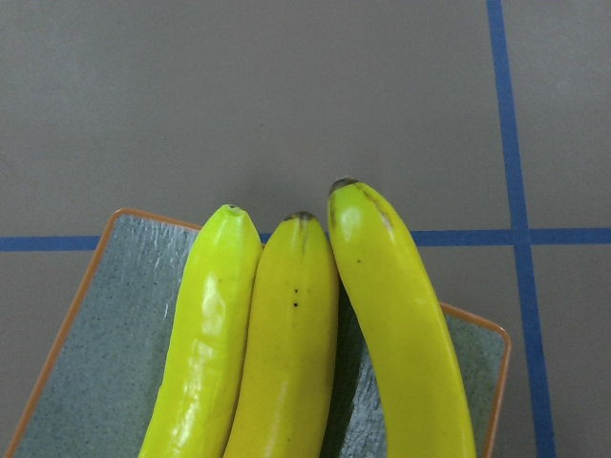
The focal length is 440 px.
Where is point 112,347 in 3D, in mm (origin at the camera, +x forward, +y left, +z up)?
(224, 98, -59)

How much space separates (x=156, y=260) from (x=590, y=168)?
0.27 m

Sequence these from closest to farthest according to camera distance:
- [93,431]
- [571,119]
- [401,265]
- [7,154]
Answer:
[401,265] → [93,431] → [571,119] → [7,154]

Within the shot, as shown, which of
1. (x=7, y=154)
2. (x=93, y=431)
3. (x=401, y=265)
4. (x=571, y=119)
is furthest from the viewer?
(x=7, y=154)

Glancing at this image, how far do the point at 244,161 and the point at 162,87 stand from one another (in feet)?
0.29

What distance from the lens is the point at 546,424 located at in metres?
0.25

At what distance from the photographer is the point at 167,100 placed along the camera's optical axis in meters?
0.32

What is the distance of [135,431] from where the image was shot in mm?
216

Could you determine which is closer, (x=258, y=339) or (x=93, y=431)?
(x=258, y=339)

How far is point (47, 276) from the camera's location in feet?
0.97

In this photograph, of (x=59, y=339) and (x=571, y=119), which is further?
(x=571, y=119)

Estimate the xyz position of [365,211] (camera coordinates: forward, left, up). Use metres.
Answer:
(0.191, -0.026, 0.008)

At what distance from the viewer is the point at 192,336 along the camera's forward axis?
188 mm

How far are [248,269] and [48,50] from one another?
277 millimetres

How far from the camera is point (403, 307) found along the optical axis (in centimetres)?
18.1

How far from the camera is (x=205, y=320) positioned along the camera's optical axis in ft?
0.62

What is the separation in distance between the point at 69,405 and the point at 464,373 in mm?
191

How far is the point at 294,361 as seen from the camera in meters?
0.19

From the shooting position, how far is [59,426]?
21.6 centimetres

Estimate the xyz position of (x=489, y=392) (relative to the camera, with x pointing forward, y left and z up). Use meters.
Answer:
(0.199, -0.083, -0.073)

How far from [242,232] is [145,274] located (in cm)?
6.6

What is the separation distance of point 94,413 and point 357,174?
203 millimetres
